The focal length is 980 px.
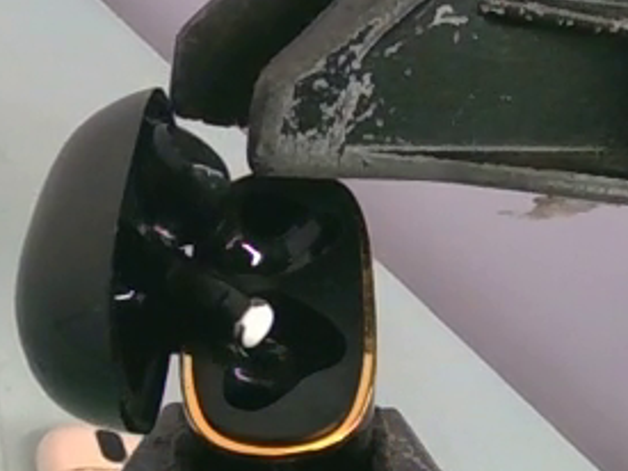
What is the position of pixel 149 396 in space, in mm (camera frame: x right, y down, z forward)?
(-19, 18, 110)

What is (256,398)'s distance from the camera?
11.2 centimetres

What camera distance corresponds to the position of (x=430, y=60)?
0.13m

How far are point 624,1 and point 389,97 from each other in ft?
0.13

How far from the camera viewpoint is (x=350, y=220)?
12.8 cm

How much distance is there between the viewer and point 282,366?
0.11 m

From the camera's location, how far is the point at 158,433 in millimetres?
130

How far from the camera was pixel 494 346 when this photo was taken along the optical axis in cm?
75.7

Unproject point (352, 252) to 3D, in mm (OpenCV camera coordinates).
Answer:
(5, 2, 124)

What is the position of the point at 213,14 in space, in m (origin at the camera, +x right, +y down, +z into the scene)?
(-0.014, -0.030, 0.138)

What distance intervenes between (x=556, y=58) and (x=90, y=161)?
65 mm

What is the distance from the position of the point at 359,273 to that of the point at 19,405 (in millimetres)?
335

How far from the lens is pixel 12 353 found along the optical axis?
17.49 inches

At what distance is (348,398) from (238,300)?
1.7 centimetres

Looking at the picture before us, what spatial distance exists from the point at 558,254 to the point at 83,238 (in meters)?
0.65

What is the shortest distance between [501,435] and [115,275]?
1.882 ft

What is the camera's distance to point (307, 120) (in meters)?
0.12

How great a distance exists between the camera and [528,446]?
0.66 meters
